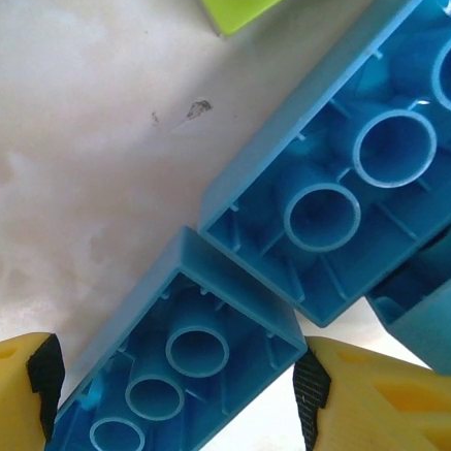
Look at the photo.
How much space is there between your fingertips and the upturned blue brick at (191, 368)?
0.9 cm.
